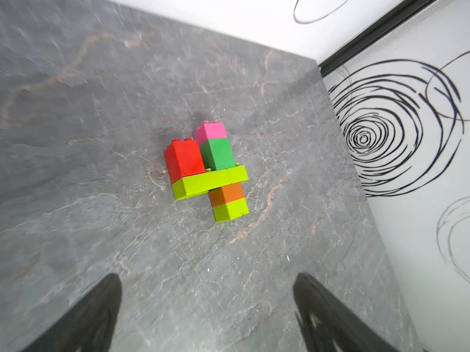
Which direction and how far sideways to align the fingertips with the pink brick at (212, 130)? For the pink brick at (212, 130): 0.6 centimetres to the right.
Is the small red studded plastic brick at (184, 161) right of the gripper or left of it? Left!
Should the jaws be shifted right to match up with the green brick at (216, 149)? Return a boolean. true
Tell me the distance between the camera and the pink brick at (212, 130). Roughly 26.0 centimetres.
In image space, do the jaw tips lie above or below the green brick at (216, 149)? In the camera image, the jaw tips are below the green brick at (216, 149).
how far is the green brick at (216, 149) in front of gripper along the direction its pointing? 17.8 centimetres ahead.
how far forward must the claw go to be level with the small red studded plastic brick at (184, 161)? Around 14.6 centimetres to go.
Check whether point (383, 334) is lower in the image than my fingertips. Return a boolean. True.
